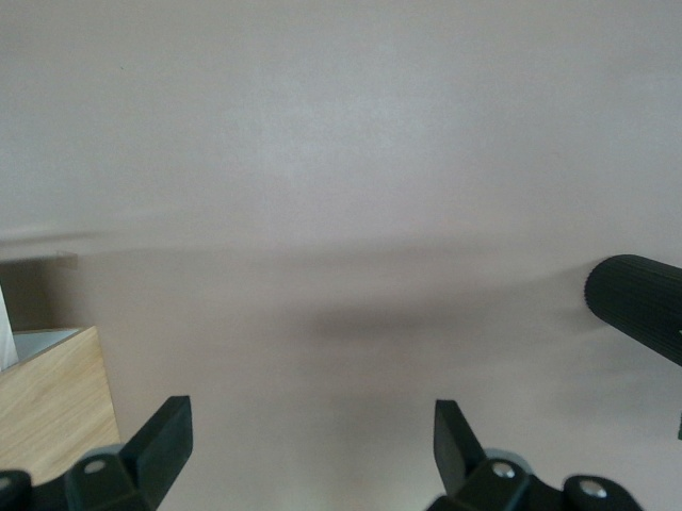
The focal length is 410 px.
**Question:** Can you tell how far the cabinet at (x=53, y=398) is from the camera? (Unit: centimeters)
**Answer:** It's 48.7 centimeters away.

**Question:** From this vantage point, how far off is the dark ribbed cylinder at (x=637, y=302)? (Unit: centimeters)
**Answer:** Estimated at 45.1 centimeters.

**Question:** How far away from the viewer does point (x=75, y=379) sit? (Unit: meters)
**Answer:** 0.524 meters or so.

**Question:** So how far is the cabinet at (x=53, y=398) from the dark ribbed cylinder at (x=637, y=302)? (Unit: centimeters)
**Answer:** Somewhere around 68.2 centimeters.

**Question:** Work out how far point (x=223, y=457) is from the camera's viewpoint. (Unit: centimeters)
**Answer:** Close to 60.7 centimeters.

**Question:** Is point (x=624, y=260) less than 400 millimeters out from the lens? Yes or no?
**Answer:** no

